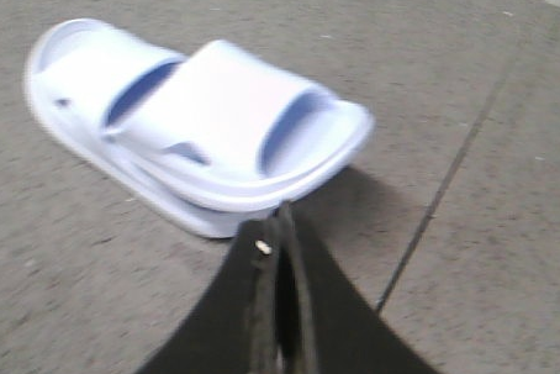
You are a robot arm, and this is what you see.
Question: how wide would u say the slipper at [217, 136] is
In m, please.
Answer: 0.119 m

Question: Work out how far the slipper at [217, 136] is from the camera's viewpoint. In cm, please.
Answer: 35.1 cm

